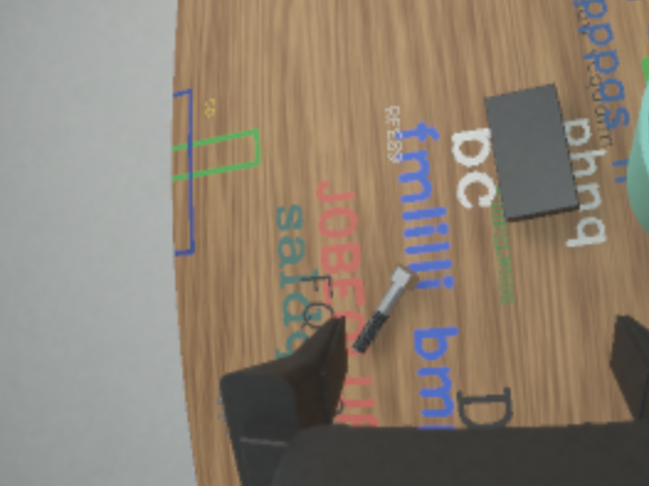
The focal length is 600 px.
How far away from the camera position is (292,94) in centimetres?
32.7

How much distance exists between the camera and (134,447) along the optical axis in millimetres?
1357

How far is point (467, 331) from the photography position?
278 millimetres

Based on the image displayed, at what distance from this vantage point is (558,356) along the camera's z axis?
258 mm

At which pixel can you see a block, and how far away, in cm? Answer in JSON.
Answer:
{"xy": [531, 154], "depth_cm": 24.9}

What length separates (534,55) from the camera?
26.8 cm

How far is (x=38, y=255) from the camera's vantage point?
154.1 centimetres

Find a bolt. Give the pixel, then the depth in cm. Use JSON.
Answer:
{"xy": [386, 307], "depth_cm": 28.6}
